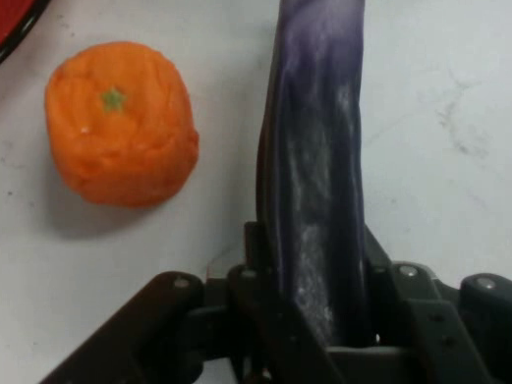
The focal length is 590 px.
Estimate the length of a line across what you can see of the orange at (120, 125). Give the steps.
Physical span ≈ 6.7 cm
Edge pixels: (102, 43), (139, 207)
Span in the image = √((139 − 102)² + (207 − 43)²) = 168 px
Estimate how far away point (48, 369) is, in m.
0.24
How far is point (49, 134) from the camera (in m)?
0.21
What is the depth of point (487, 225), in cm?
23.5
